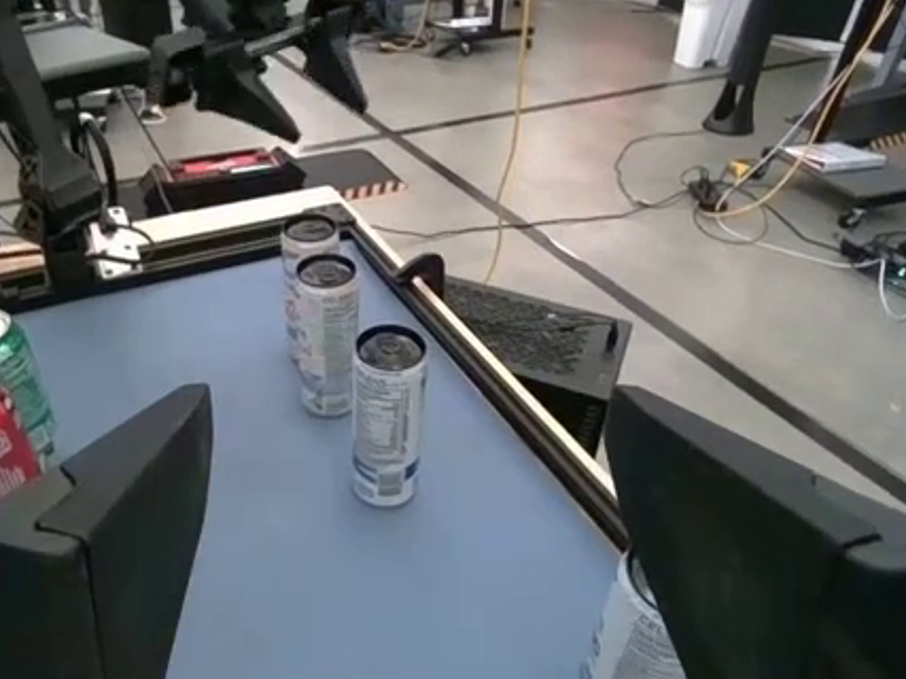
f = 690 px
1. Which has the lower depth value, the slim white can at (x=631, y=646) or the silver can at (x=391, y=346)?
slim white can
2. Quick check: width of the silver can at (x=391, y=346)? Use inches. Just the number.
2.0
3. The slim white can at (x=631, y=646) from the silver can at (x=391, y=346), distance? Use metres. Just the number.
0.249
